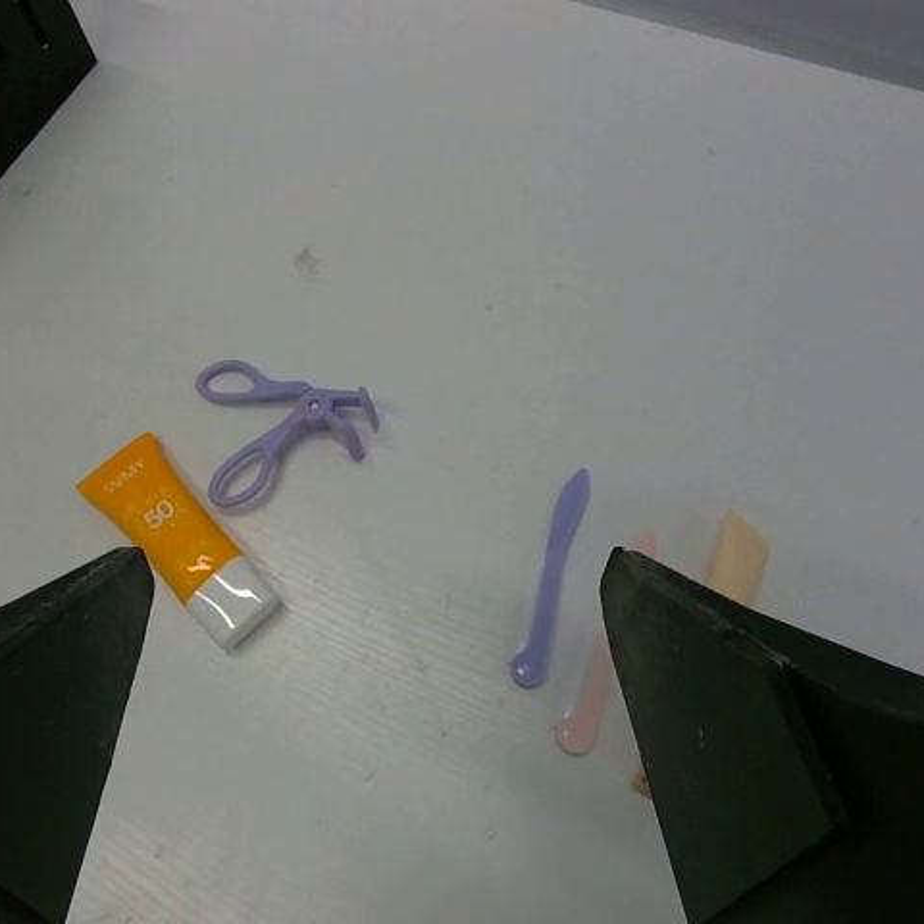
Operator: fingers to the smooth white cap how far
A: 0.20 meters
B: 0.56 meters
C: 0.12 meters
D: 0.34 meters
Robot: A
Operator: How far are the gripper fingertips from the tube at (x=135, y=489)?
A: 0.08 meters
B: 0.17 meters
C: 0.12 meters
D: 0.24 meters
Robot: D
